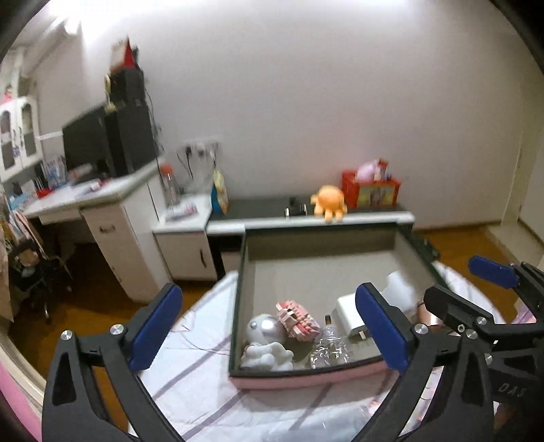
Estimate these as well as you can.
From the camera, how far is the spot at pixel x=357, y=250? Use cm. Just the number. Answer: 33.9
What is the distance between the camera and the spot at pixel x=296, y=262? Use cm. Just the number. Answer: 33.2
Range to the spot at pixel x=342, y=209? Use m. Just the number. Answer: 1.044
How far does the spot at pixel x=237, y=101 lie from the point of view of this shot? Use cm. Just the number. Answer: 99.7
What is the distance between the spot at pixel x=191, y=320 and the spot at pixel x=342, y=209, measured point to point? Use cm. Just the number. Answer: 96.1
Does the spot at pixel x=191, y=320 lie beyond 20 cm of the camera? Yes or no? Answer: yes
